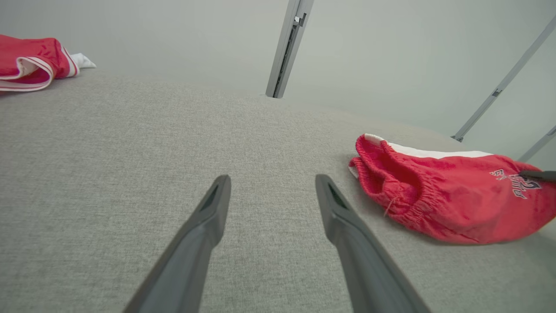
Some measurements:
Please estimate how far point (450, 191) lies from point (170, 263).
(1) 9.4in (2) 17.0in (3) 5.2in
1

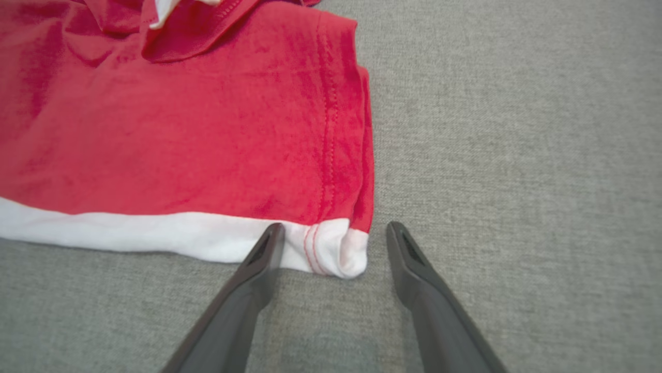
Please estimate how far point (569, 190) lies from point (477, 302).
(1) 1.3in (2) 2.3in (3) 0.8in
2

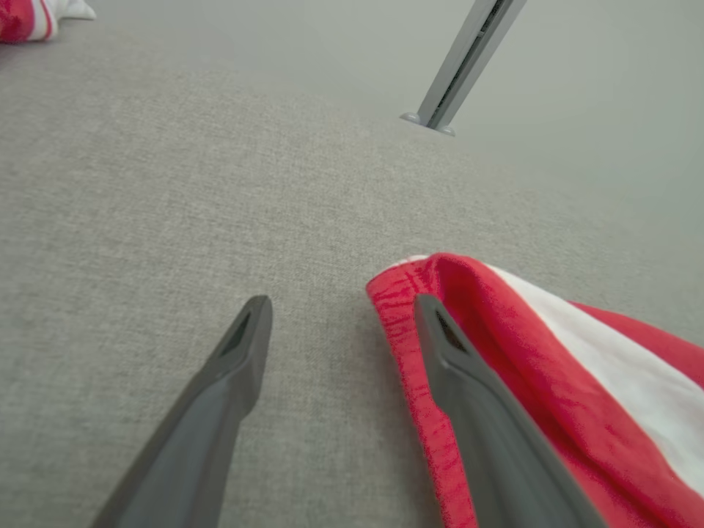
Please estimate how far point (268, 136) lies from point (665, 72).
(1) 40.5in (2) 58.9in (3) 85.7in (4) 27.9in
4

